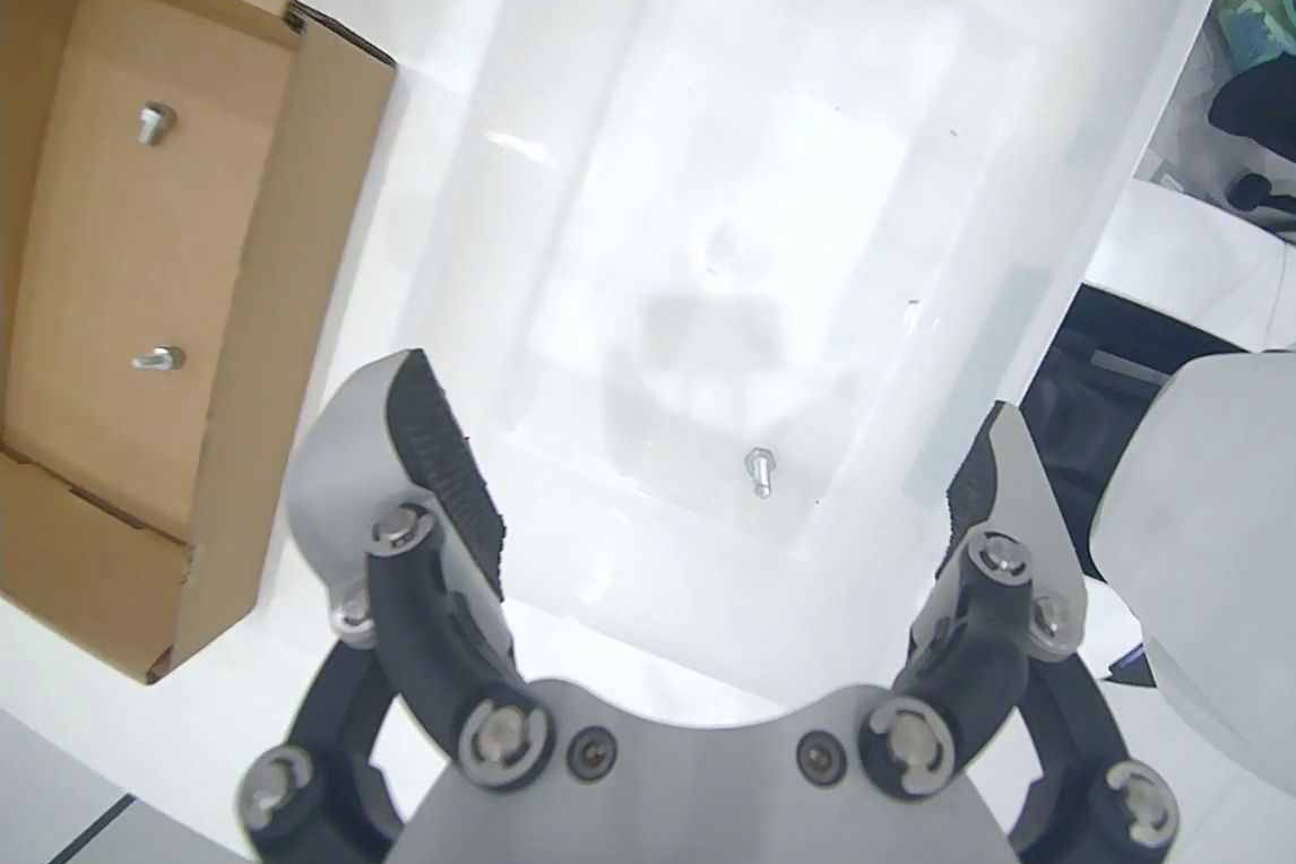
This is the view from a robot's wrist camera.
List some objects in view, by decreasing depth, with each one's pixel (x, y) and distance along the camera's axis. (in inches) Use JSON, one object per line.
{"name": "silver metal bolt", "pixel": [164, 359], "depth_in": 10.9}
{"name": "silver metal bolt", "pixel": [760, 463], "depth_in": 10.6}
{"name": "silver metal bolt", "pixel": [157, 119], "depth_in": 10.0}
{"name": "silver metal bolt", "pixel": [1002, 558], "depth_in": 3.2}
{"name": "silver metal bolt", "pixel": [1054, 630], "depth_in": 2.9}
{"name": "silver metal bolt", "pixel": [273, 782], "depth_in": 2.3}
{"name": "silver metal bolt", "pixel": [1146, 798], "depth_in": 2.3}

